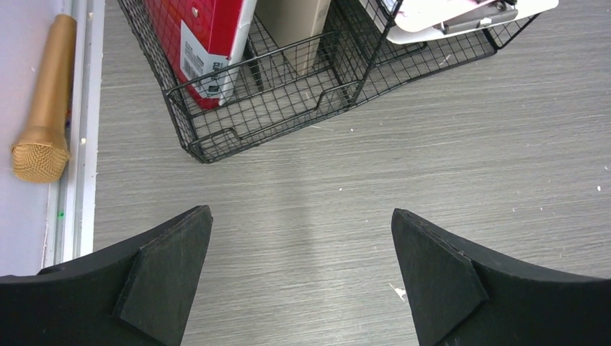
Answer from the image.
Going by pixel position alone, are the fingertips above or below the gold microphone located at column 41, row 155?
below

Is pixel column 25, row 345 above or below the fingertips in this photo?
below

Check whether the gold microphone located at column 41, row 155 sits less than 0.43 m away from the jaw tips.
yes

